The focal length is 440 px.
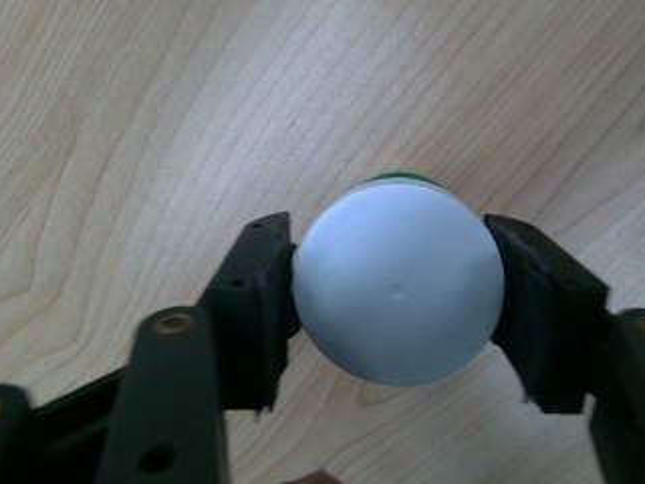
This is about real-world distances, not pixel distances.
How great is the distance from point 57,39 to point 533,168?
0.150m

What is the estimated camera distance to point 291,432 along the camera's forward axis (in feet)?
0.499

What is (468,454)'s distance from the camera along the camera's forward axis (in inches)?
5.57

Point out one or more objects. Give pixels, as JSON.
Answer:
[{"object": "round white cap", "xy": [398, 293]}]

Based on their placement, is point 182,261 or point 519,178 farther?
point 182,261

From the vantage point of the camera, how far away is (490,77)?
11.9cm

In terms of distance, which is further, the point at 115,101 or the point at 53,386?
the point at 53,386

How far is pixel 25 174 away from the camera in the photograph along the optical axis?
152 mm

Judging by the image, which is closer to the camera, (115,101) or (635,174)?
(635,174)

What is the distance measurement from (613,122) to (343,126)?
75 millimetres

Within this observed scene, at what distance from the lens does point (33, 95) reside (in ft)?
0.478

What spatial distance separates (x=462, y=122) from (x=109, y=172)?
0.112 m

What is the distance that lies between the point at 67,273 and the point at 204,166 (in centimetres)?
6.5

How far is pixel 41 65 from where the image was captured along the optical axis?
0.470ft

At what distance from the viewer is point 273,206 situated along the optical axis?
138 mm

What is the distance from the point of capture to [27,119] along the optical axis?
0.485 ft

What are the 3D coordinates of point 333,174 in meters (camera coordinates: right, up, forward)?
(0.004, 0.020, 0.132)

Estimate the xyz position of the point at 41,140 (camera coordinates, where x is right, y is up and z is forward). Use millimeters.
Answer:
(-93, 34, 148)
